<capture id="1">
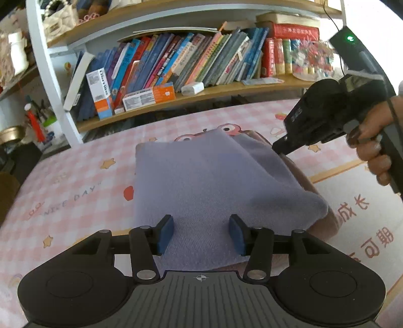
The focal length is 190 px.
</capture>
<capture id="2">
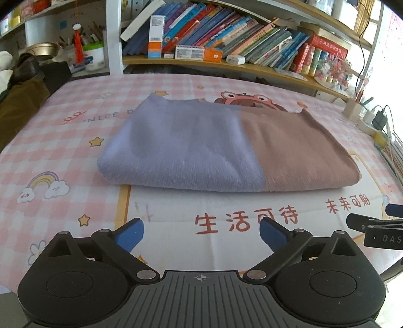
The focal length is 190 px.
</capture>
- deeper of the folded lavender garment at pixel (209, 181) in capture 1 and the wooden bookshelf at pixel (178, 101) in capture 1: The wooden bookshelf
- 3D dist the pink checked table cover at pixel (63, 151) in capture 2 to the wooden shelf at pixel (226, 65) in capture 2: 0.507m
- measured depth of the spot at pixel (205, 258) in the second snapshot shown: 0.174m
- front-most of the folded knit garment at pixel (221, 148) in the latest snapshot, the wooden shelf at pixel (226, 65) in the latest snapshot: The folded knit garment
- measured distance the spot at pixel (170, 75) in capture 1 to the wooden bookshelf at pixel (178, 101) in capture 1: 0.099m
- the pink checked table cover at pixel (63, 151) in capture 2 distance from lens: 0.246m
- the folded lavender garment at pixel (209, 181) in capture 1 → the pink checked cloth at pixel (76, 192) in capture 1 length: 0.273m
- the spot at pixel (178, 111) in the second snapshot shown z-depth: 0.300m
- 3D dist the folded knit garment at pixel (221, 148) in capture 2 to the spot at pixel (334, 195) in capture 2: 0.202m
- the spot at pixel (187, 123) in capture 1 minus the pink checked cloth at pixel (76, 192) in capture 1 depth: 0.132m
